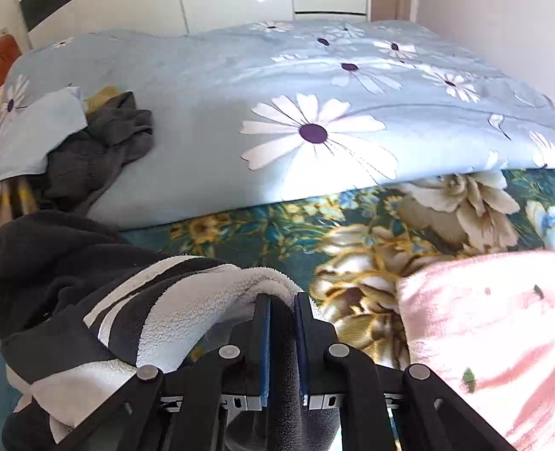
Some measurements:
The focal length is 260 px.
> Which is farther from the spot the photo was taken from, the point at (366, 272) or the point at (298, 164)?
The point at (298, 164).
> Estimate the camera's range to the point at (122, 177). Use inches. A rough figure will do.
Approx. 12 inches.
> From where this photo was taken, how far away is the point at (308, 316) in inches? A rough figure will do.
Approx. 4 inches.
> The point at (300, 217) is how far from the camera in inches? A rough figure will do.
Approx. 10 inches.
